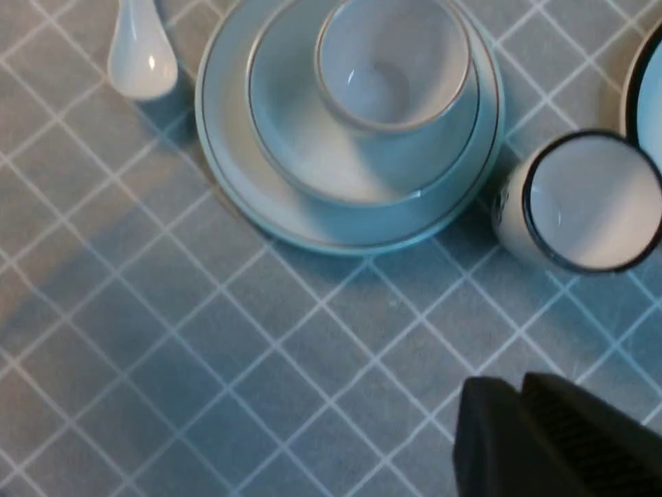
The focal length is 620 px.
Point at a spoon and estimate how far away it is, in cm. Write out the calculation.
Pixel: (144, 70)
Edge pixels: (110, 50), (172, 50)
Span in pixels = 172 - 110 = 62 px
Physical span ≈ 3.6 cm
Depth = focal length * physical span / span in pixels = 620 * 3.6 / 62 = 36.0 cm
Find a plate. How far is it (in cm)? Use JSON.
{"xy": [331, 228], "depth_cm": 36.9}
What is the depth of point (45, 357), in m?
0.369
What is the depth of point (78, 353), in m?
0.371
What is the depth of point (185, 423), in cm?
37.5
